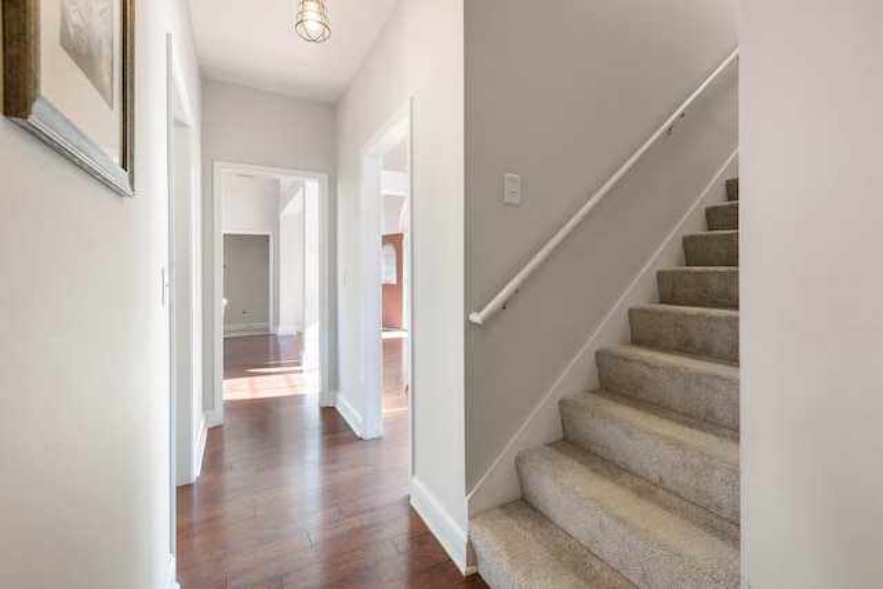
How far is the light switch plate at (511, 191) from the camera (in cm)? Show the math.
Edge pixels: (512, 173), (512, 205)
Actual span ≈ 13.7 cm
Span in the image = 205 − 173 = 32 px
Focal length ≈ 390 px
Depth = focal length × actual span / span in the image = 390 × 13.7 / 32 = 167.0 cm
